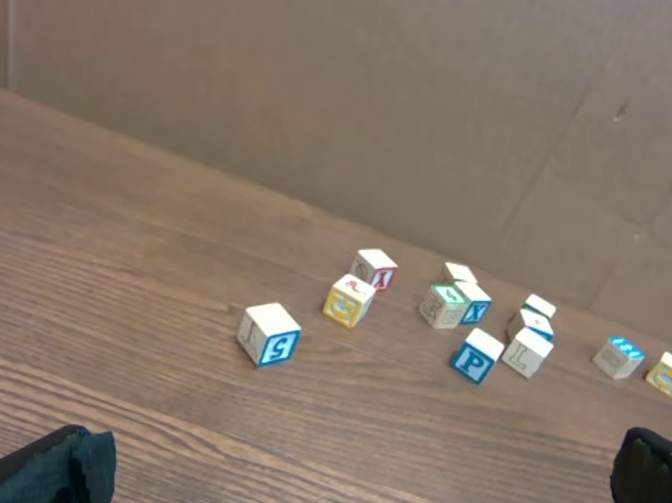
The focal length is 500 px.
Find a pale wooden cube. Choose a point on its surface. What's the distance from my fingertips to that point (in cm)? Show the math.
Where the fingertips would meet: at (339, 456), depth ≈ 9.5 cm
Pale wooden cube: at (269, 334), depth ≈ 34.0 cm
Ahead = object depth − fingertip depth = 34.0 − 9.5 = 24.5 cm
Right of the fingertips ≈ -5.0 cm
Down from the fingertips ≈ 0.3 cm
Total distance = √(ahead² + right² + down²) = √(24.5² + (-5.0)² + 0.3²) = 25.0 cm
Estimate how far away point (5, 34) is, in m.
0.593
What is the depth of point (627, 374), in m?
0.523
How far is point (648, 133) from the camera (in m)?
0.543
